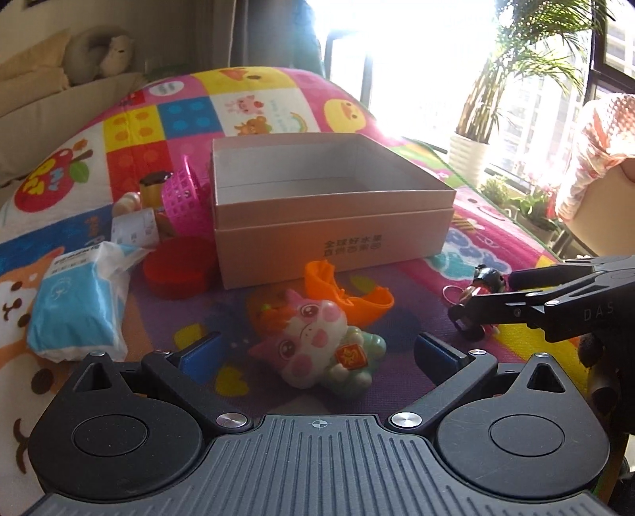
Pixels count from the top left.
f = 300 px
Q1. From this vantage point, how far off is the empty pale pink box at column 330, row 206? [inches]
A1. ~7.9 inches.

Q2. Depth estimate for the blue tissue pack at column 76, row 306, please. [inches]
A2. ~5.1 inches.

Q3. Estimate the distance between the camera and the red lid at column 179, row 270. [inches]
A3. ~8.0 inches.

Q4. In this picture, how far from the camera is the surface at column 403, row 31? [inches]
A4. ~76.0 inches.

